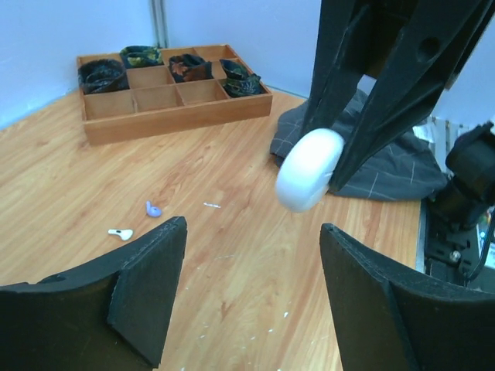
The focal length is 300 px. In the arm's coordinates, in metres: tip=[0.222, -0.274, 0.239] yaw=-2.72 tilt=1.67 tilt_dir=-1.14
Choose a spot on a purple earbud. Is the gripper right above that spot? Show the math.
Purple earbud: at (153, 209)
Going straight down, the gripper lands at: (238, 363)
Error right in the picture: about -0.130 m
Error up in the picture: about 0.185 m
Picture right, in the arm's axes = (cos(yaw), sin(yaw)) = (cos(-2.72), sin(-2.72)) = (-0.912, -0.409)
Picture up, in the arm's axes = (-sin(yaw), cos(yaw)) = (0.409, -0.912)
Move = error right * picture right + error up * picture up = -0.130 * (-0.912, -0.409) + 0.185 * (0.409, -0.912) = (0.194, -0.116) m
Goal = tip + move = (0.222, -0.274) + (0.194, -0.116) = (0.416, -0.390) m
Length of the move = sqrt(0.194^2 + (-0.116)^2) = 0.226 m
Lined up (within 0.02 m)? 0.226 >= 0.02, so no
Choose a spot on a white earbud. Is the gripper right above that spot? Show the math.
White earbud: at (120, 234)
Going straight down, the gripper lands at: (238, 363)
Error right in the picture: about -0.163 m
Error up in the picture: about 0.141 m
Picture right, in the arm's axes = (cos(yaw), sin(yaw)) = (cos(-2.72), sin(-2.72)) = (-0.912, -0.409)
Picture up, in the arm's axes = (-sin(yaw), cos(yaw)) = (0.409, -0.912)
Move = error right * picture right + error up * picture up = -0.163 * (-0.912, -0.409) + 0.141 * (0.409, -0.912) = (0.206, -0.062) m
Goal = tip + move = (0.222, -0.274) + (0.206, -0.062) = (0.428, -0.336) m
Length of the move = sqrt(0.206^2 + (-0.062)^2) = 0.215 m
Lined up (within 0.02 m)? 0.215 >= 0.02, so no
